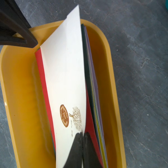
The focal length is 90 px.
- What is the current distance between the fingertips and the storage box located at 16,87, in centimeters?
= 14.4
